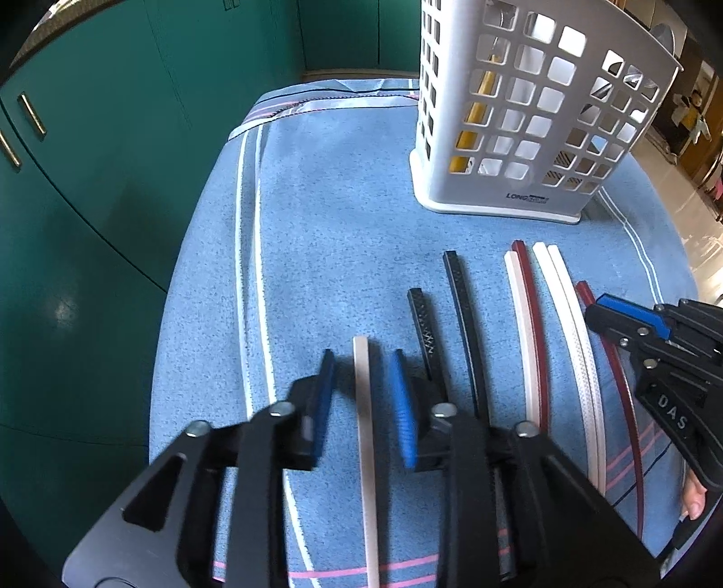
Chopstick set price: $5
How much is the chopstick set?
5 dollars
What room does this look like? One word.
Kitchen
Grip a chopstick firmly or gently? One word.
Gently
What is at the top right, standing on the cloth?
It is a white plastic basket with square holes.
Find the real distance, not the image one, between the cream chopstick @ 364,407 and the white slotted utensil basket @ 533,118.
approx. 16.3 cm
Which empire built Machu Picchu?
The Inca Empire
